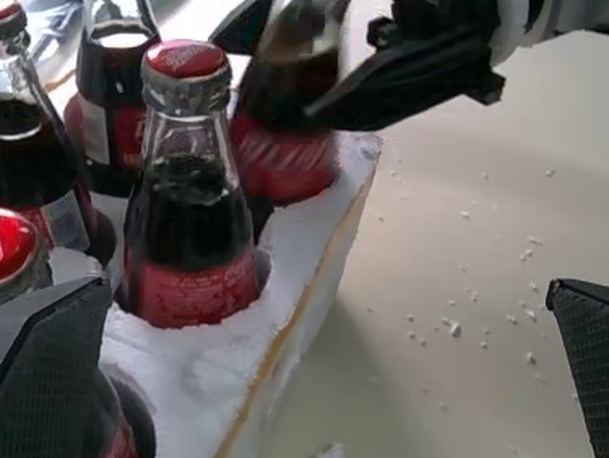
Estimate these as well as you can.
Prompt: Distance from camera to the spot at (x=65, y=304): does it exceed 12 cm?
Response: no

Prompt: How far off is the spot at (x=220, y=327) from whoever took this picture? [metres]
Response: The depth is 0.225 m.

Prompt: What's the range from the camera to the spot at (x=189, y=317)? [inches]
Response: The camera is 9.1 in from the spot at (x=189, y=317).

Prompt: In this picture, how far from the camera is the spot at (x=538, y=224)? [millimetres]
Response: Somewhere near 436 mm.

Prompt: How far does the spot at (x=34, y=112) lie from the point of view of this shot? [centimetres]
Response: The depth is 23.4 cm.

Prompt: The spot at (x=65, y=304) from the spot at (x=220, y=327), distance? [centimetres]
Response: Straight line: 14.4 cm.

